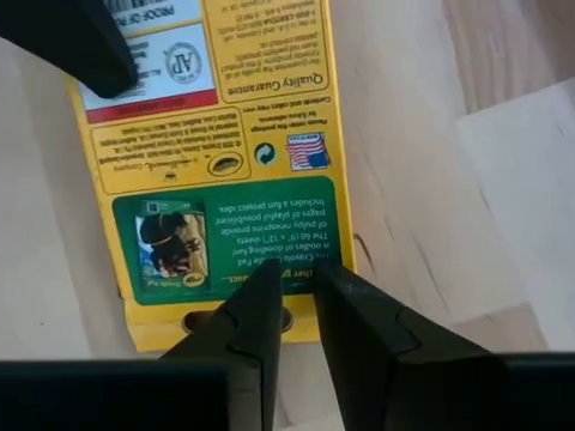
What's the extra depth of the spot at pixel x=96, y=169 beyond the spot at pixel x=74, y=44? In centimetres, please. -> 2.0 centimeters
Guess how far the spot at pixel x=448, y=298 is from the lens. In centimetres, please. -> 10.8 centimeters
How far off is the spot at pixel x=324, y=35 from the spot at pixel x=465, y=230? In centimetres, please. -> 6.4 centimeters
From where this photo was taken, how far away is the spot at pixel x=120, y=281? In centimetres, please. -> 10.9 centimeters
